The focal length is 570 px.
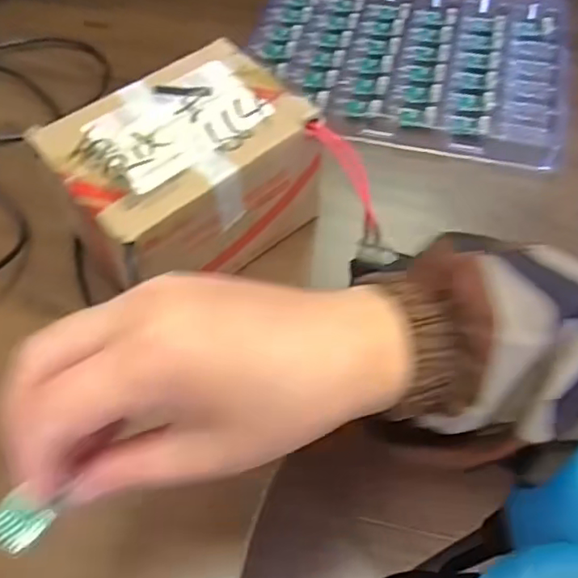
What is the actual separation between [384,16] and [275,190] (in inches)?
10.87

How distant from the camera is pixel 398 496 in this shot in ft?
3.204

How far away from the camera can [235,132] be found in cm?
33.2

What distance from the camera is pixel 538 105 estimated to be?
449 millimetres

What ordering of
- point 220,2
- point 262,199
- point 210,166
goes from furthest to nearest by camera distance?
point 220,2, point 262,199, point 210,166

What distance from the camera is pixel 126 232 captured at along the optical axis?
0.294 metres

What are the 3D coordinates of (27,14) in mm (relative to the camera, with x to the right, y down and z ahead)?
(-256, -268, 558)

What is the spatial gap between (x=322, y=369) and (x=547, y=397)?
84 millimetres

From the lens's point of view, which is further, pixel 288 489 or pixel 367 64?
pixel 288 489

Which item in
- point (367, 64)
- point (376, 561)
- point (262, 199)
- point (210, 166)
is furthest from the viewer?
point (376, 561)

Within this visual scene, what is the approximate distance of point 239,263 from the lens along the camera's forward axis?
38.2cm

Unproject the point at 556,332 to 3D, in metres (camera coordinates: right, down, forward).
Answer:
(0.091, 0.015, 0.194)

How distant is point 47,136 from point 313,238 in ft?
0.607

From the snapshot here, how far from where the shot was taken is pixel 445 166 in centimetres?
45.1

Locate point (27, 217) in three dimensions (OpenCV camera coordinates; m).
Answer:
(-0.192, -0.052, 0.422)

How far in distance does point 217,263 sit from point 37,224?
0.155m

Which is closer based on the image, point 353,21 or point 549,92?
point 549,92

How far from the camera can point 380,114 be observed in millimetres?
461

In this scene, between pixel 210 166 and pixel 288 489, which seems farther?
pixel 288 489

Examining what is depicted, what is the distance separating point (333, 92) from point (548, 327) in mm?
333

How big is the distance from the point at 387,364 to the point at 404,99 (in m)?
0.332

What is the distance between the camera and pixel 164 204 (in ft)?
1.000

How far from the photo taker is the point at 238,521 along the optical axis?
303 mm
